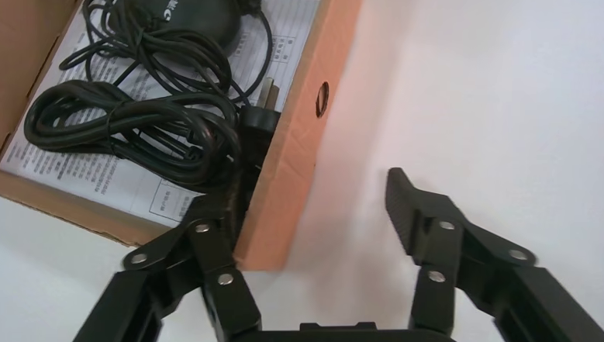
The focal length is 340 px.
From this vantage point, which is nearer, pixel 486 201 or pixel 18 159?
pixel 486 201

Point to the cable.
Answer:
[122,123]

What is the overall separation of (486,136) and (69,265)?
251mm

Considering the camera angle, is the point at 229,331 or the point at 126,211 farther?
the point at 126,211

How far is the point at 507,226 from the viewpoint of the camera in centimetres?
15.2

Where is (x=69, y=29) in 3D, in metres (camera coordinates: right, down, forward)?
(-0.177, -0.108, 0.253)

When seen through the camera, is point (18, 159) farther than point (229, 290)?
Yes

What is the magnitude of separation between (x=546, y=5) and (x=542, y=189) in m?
0.093

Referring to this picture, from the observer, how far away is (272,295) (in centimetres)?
17.4

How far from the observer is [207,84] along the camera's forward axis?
189 mm

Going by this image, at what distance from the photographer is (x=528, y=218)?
5.92 inches

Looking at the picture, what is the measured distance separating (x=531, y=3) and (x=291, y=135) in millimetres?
142

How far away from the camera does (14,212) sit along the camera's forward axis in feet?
0.756

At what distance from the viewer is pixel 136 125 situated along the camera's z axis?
0.186 meters

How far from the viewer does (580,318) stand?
0.245 feet

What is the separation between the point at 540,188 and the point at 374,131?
79 millimetres

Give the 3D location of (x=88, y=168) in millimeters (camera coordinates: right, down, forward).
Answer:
(-141, -2, 220)

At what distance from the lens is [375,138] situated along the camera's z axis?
0.577 ft
